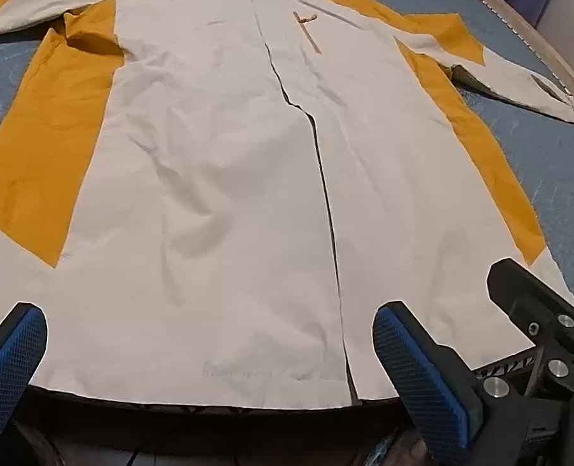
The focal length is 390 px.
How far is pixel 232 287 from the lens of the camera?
0.890ft

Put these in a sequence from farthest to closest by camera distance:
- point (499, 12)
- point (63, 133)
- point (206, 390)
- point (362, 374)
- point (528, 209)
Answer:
point (499, 12)
point (528, 209)
point (63, 133)
point (362, 374)
point (206, 390)

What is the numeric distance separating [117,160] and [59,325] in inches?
6.00

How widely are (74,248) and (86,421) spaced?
390mm

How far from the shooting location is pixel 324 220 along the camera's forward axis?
0.322m

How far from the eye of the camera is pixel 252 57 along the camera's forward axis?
447 mm

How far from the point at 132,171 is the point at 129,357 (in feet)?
0.512

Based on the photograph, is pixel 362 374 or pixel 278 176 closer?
pixel 362 374

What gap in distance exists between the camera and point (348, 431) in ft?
1.966

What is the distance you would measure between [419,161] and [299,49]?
223mm

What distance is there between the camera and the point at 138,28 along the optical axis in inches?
16.10

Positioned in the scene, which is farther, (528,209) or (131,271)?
(528,209)

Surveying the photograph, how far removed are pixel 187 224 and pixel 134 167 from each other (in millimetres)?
72

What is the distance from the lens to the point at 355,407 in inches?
9.88

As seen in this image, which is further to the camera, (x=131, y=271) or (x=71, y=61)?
(x=71, y=61)

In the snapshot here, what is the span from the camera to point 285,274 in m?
0.287

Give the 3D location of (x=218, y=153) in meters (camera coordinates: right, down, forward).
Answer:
(-0.056, -0.066, 0.319)

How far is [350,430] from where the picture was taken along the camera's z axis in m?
0.602

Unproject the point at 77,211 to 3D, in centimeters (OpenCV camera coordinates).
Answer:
(-15.8, -1.4, 26.7)

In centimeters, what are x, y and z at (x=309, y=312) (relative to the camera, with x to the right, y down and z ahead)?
(1.7, 5.6, 27.6)

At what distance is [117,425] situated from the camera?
0.497m

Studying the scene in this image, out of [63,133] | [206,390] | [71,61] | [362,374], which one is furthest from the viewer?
[71,61]

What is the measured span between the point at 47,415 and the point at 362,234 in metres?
0.519
